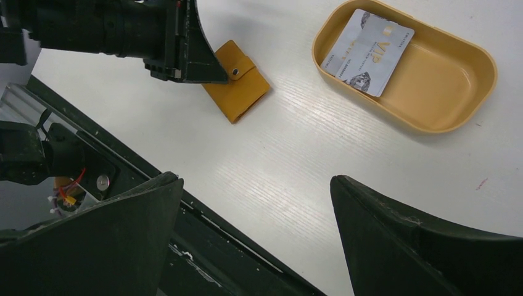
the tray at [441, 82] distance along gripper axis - 17 cm
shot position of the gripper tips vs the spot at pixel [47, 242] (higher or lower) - higher
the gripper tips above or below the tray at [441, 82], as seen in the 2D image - below
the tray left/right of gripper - right
